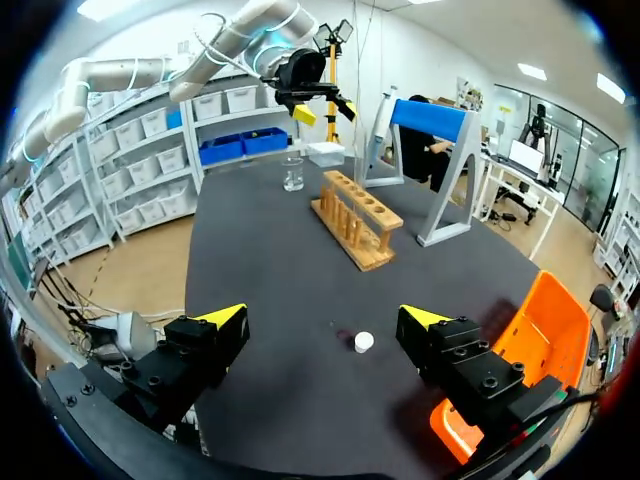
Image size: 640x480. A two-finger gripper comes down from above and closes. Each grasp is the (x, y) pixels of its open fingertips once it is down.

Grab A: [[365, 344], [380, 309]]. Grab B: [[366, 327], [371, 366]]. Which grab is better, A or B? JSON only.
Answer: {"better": "B", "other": "finger_hits_object"}

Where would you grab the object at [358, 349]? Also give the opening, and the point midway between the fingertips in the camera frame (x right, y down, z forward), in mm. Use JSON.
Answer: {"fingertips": [[345, 341], [378, 351]], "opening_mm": 42, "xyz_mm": [46, 140, 230]}

